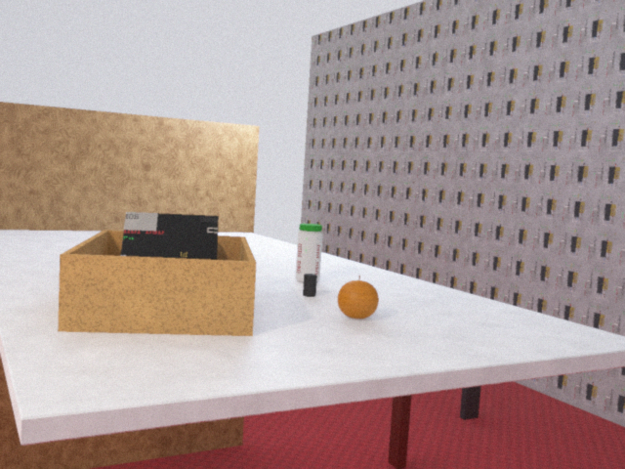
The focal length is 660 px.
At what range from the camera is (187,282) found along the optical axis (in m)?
1.04

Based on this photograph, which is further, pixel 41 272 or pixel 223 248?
pixel 41 272

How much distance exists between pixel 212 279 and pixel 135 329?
143 millimetres

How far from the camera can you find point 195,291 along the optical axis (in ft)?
3.43

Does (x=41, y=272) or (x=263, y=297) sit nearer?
(x=263, y=297)

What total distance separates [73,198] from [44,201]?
10.1cm

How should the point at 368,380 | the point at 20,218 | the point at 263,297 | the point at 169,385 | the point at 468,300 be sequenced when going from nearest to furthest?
the point at 169,385
the point at 368,380
the point at 263,297
the point at 468,300
the point at 20,218

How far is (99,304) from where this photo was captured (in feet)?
3.37

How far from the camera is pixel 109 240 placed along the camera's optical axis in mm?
1397

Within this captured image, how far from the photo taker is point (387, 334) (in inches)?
44.60

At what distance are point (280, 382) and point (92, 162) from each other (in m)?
1.84

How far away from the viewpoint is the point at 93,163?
8.054 feet

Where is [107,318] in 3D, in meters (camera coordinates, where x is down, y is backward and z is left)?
(0.130, -1.030, 0.318)

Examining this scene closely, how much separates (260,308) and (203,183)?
1.46 metres

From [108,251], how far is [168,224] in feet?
0.92

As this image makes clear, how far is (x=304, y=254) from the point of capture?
159.3 cm

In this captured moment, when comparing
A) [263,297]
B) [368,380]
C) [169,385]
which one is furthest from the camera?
[263,297]

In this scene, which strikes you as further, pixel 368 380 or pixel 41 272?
pixel 41 272

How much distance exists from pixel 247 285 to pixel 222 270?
1.87 inches

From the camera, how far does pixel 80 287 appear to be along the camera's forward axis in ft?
3.34

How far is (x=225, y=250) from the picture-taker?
1434mm

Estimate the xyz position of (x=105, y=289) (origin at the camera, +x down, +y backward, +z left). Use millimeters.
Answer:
(85, -1025, 320)

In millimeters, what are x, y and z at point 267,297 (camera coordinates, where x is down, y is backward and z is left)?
(133, -1397, 96)
